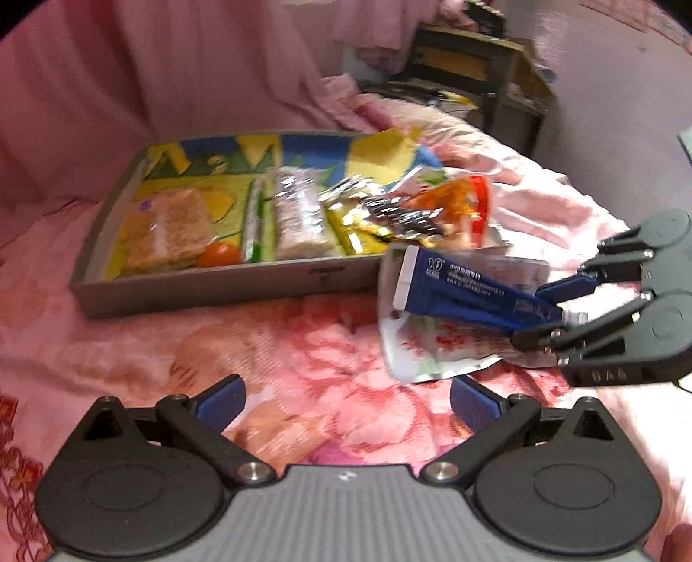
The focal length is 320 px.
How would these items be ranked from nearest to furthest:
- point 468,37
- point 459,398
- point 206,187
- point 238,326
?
point 459,398 → point 238,326 → point 206,187 → point 468,37

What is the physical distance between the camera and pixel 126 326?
0.176 meters

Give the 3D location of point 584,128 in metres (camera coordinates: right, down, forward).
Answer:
(1.269, -0.925, 1.191)

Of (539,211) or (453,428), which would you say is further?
(539,211)

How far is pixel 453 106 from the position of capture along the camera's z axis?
53.8 cm

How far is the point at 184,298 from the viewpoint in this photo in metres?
0.190

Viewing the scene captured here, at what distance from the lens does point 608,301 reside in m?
0.285

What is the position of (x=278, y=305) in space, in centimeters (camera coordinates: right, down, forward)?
(-4.7, 0.4, 21.0)

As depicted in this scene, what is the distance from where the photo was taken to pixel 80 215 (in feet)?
0.849

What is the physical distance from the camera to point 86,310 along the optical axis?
17.0cm

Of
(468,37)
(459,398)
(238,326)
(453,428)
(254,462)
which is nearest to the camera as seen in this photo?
(254,462)

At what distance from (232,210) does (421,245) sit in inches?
6.95

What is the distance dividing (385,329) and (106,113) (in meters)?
0.478

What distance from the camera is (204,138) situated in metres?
0.332

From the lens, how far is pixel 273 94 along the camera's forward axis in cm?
46.1

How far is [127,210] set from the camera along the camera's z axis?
25.8cm

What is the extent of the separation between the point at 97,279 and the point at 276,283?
0.147 m

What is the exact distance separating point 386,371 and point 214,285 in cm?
11.9

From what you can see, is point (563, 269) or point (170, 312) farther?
point (563, 269)

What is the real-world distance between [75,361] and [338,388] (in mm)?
169

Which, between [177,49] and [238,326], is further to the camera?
[177,49]

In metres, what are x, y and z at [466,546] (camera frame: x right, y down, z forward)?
(0.019, 0.040, 0.038)

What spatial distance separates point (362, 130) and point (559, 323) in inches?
17.28
